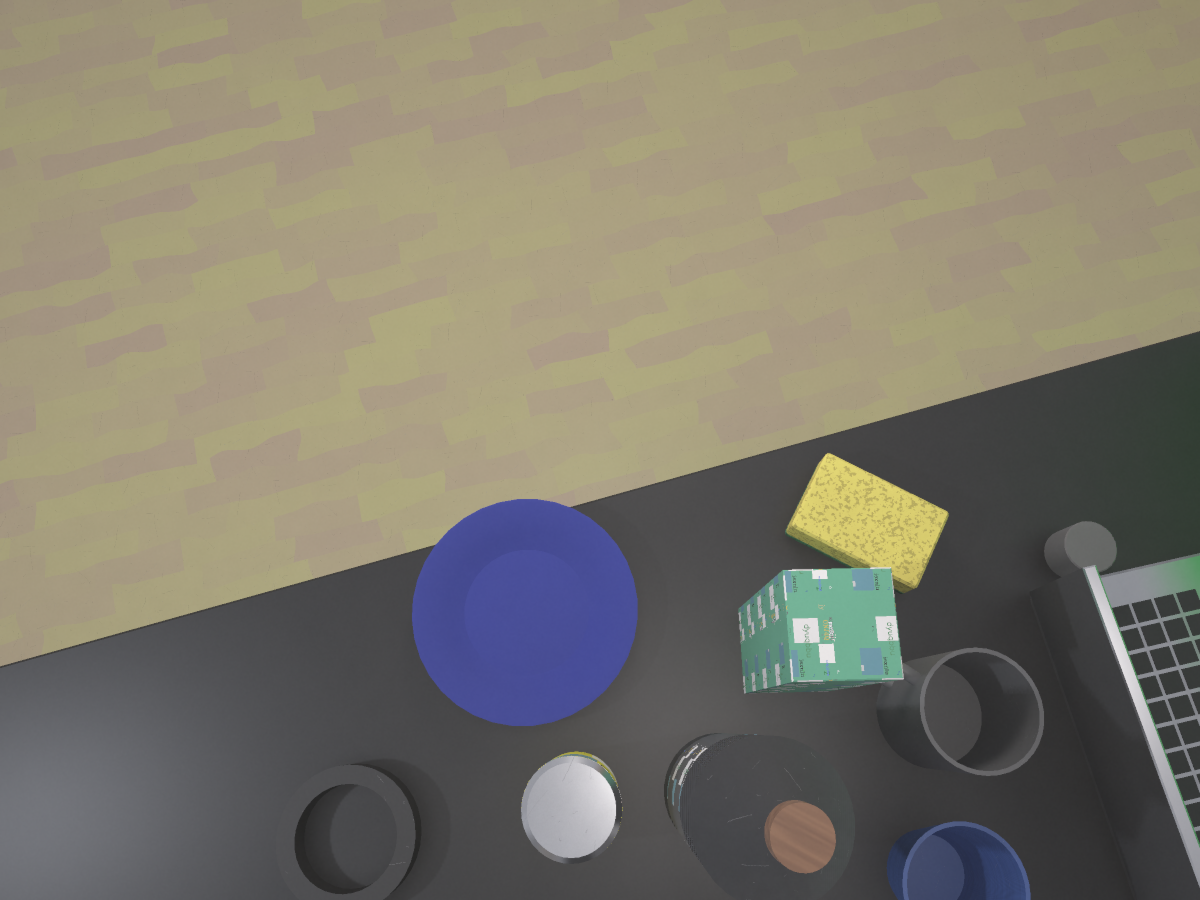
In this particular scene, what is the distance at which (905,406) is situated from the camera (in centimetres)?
177.9

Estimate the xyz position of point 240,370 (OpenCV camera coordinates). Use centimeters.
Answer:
(-69.1, -15.3, 180.4)

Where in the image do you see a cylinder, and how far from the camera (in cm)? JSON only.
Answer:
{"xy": [1080, 548], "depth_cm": 74.1}

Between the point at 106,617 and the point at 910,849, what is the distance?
1.501 meters

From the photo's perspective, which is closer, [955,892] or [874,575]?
[874,575]

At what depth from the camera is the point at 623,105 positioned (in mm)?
1970

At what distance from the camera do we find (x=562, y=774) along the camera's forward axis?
0.615 meters

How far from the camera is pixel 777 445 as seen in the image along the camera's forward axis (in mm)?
1758

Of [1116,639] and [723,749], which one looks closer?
[723,749]

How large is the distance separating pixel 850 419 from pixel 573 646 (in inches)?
45.37

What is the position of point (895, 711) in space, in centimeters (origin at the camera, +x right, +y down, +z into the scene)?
(21.9, 19.3, 69.4)

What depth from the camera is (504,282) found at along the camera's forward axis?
185.5 cm

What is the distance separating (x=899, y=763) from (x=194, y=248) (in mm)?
1681

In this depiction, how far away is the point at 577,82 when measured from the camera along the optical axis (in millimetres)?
1987

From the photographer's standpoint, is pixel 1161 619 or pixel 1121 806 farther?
pixel 1161 619

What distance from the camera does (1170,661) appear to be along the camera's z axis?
74.0 cm

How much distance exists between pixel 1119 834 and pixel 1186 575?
0.215 meters

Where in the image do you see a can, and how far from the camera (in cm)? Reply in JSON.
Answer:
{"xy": [572, 808], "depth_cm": 60.9}

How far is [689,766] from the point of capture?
1.942 feet
